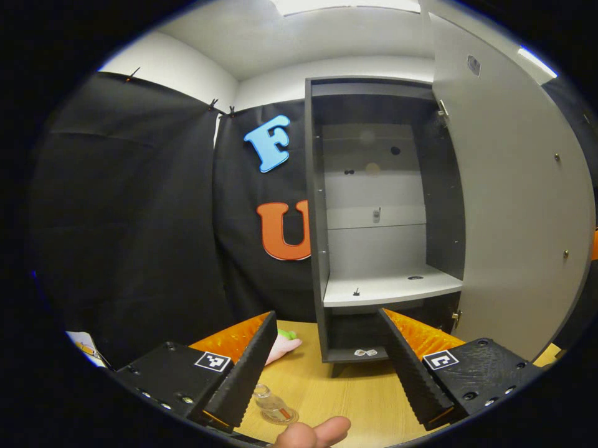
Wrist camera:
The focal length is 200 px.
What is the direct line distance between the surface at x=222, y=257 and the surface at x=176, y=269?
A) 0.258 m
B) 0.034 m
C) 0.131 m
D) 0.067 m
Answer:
A)
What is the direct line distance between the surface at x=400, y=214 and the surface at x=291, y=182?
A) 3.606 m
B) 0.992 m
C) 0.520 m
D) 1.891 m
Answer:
C)
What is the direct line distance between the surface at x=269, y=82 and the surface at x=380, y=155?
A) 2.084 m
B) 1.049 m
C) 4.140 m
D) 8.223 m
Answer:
B)
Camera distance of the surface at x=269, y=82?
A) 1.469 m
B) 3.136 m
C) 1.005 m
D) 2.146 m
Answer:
C)
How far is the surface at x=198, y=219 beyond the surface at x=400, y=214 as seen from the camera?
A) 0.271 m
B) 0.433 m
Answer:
A)
